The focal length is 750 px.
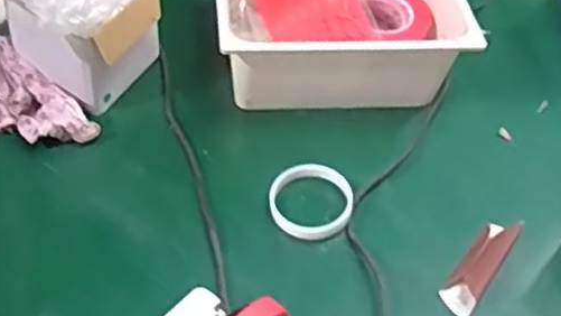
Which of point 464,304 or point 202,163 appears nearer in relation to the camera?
point 464,304

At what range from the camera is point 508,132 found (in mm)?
880

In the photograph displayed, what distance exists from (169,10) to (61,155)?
0.279 metres

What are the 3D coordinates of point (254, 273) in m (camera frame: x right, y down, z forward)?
(-0.026, 0.111, 0.731)

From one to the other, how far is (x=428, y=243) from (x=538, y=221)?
12.4 cm

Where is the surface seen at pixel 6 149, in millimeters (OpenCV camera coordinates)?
(-302, -9, 802)

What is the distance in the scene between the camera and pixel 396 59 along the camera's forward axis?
2.656ft

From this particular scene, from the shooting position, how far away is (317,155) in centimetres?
83.2

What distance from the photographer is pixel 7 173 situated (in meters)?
0.778

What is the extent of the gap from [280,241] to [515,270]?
23.0cm

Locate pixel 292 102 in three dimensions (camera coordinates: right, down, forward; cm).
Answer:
(1.3, -6.4, 85.3)

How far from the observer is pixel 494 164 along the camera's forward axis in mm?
849

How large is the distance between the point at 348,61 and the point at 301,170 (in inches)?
5.10

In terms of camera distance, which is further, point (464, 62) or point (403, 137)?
point (464, 62)

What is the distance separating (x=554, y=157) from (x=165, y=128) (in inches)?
17.08

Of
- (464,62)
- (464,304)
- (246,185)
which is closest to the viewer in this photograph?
(464,304)

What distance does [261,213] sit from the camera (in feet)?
2.549

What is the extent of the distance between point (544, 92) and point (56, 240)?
59.6 centimetres

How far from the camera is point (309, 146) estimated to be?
0.839m

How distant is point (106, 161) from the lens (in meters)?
0.811

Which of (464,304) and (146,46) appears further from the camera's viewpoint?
(146,46)

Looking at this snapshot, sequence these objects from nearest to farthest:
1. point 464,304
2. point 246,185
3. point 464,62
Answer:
point 464,304 < point 246,185 < point 464,62

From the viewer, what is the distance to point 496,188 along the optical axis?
0.825 meters
